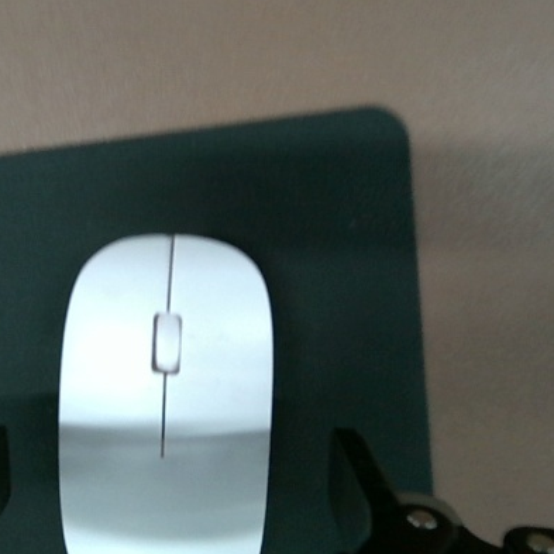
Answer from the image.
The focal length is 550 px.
> Up or down, going by the wrist camera, to point the end effector at the small glossy white oval mouse near (165, 401)?
Up.
> How much distance separates the camera from the small glossy white oval mouse near (165, 401)? Write numbers in words.
Fifteen centimetres.
